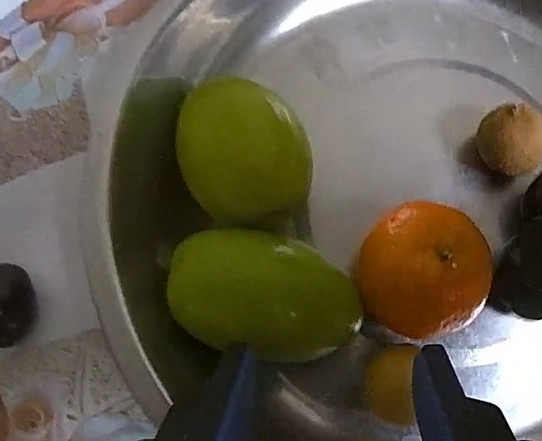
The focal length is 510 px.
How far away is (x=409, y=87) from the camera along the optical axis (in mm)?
183

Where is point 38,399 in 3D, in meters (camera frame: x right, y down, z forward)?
(-0.082, 0.061, 0.157)

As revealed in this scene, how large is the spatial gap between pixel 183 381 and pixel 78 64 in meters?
0.13

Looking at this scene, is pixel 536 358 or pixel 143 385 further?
pixel 536 358

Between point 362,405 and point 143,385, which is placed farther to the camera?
point 362,405

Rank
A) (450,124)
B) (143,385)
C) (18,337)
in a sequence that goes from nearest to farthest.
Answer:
(143,385)
(18,337)
(450,124)

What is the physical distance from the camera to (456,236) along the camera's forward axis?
0.445ft

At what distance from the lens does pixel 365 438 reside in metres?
0.15

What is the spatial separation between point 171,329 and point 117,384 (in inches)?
1.43

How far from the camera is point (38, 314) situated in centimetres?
16.5

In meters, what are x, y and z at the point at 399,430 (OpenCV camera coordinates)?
(0.041, 0.069, 0.153)

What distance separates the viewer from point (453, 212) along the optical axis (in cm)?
14.1

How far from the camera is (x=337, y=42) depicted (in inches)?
7.32

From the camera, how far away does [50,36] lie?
19.1cm

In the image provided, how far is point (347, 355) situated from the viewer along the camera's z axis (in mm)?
160

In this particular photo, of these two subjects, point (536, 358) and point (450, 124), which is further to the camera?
point (450, 124)

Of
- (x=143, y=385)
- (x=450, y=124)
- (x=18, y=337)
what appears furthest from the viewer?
(x=450, y=124)

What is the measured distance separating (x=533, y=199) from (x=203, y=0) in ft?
0.43

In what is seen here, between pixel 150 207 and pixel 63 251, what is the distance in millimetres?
43

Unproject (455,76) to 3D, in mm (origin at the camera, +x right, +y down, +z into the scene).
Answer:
(71, -56, 184)

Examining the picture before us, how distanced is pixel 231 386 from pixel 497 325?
0.346 ft

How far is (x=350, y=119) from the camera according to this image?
180 millimetres

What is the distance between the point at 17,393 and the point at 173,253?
8.1 cm
